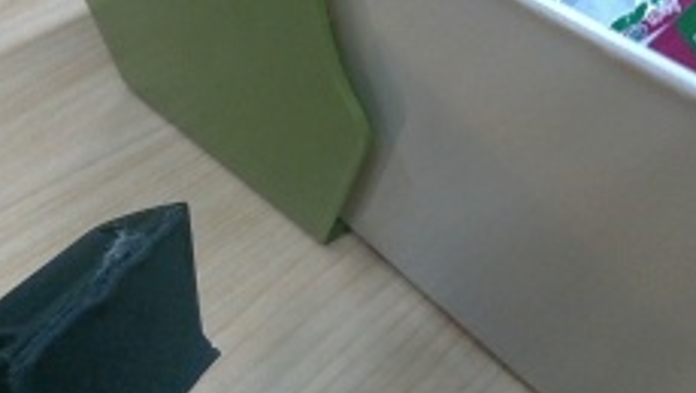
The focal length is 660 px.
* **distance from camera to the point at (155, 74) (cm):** 23.3
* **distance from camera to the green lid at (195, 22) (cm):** 17.9
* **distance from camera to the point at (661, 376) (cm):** 11.2
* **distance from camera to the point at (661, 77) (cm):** 7.5
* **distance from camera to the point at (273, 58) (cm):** 15.6
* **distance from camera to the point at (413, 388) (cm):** 17.5
